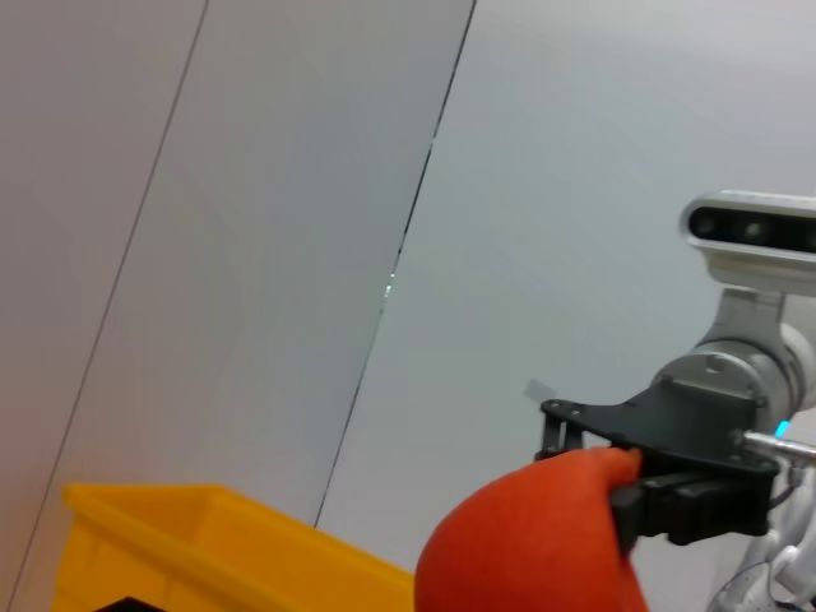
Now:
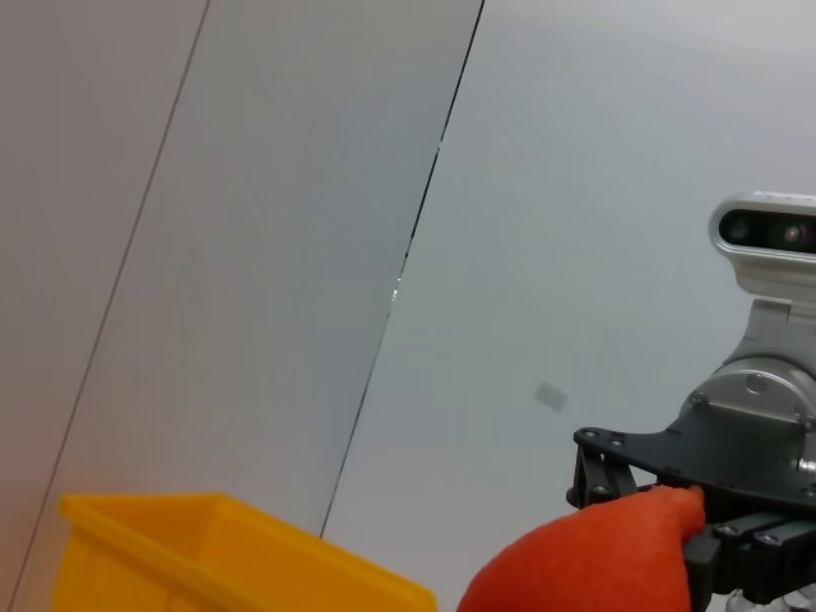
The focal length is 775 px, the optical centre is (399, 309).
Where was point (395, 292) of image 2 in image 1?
[389, 288]
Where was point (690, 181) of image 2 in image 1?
[676, 182]
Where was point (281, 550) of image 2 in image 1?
[275, 538]
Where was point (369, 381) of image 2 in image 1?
[362, 376]
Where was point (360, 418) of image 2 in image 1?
[353, 412]
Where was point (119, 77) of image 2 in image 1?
[120, 80]
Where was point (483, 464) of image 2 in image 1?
[473, 457]
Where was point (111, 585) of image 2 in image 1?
[112, 571]
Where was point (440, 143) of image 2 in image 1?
[433, 139]
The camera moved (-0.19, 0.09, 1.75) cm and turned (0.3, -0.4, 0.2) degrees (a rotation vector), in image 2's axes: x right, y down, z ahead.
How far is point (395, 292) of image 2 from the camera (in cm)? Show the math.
Same point in image 1: (389, 288)
Lens distortion: small
Without the rotation = (389, 288) rotated by (-0.3, 0.4, -0.2) degrees = (394, 292)
Parallax in x = 394 - 395 = -1 px, too small to triangulate
Depth by eye ~ 88.4 cm
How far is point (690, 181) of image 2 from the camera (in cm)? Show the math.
Same point in image 1: (676, 182)
Lens distortion: small
Without the rotation = (676, 182) rotated by (-0.3, 0.4, -0.2) degrees = (681, 185)
Parallax in x = 681 - 690 = -9 px, too small to triangulate
Depth by eye ~ 80.7 cm
